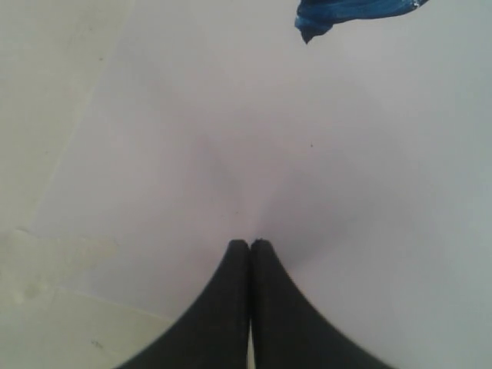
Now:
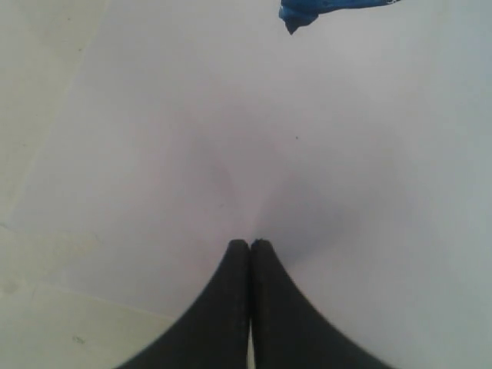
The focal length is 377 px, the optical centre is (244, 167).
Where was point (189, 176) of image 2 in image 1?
[205, 183]
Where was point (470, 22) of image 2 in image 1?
[484, 31]
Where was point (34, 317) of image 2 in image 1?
[53, 321]
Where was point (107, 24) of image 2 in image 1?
[127, 34]
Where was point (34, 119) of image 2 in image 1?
[56, 127]
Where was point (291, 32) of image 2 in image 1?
[306, 41]
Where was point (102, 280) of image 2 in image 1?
[120, 285]
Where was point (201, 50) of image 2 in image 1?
[218, 59]
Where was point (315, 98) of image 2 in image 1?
[330, 106]
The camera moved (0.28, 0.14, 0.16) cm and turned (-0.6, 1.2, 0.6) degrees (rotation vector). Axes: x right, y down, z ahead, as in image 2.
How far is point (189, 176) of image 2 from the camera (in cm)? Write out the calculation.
Same point in image 1: (205, 183)
Lens distortion: small
Corrected for the turn = (205, 183) rotated by (0.6, -1.2, -0.6) degrees = (197, 180)
Parallax in x = 197 - 189 = 8 px, too small to triangulate
Depth ≈ 13.4 cm
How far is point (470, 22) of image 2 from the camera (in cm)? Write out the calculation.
Same point in image 1: (484, 31)
Lens distortion: small
Corrected for the turn = (484, 31) rotated by (0.6, -1.2, -0.6) degrees = (473, 26)
Parallax in y = 26 - 22 = 4 px, too small to triangulate
Depth ≈ 18.8 cm
